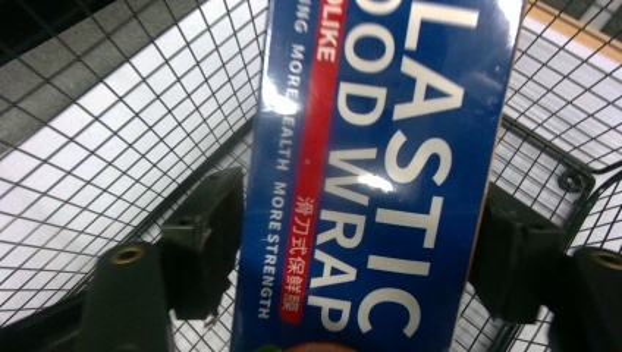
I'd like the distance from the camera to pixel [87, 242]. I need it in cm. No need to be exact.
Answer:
Approx. 20 centimetres
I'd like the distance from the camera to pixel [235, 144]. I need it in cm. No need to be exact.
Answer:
Approx. 22 centimetres
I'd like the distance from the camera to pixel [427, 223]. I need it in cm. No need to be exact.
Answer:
Approx. 5 centimetres
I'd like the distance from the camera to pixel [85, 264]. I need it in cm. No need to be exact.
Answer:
Approx. 20 centimetres
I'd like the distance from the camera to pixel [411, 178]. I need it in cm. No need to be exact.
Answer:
Approx. 5 centimetres
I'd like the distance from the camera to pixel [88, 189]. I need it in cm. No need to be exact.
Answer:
Approx. 21 centimetres
